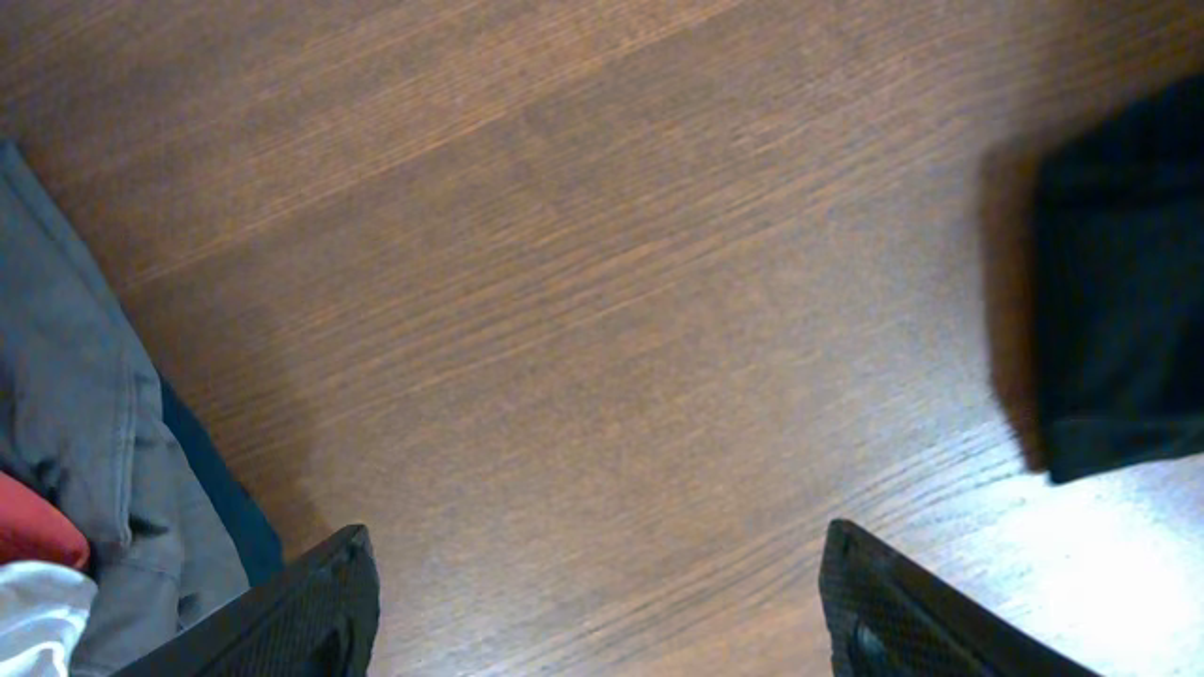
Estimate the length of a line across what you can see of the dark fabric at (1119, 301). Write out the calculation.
True span ≈ 16.2 cm
Edge pixels: (1119, 117), (1119, 465)
Span in the image = 465 - 117 = 348 px
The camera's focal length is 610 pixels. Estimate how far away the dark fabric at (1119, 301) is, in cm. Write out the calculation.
Depth = focal length × true span / span in the image = 610 × 16.2 / 348 = 28.4 cm
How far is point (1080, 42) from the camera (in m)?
0.280
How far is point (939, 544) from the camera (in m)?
0.309
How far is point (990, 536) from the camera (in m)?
0.308
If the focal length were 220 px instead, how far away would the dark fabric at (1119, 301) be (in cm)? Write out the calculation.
Depth = focal length × true span / span in the image = 220 × 16.2 / 348 = 10.2 cm
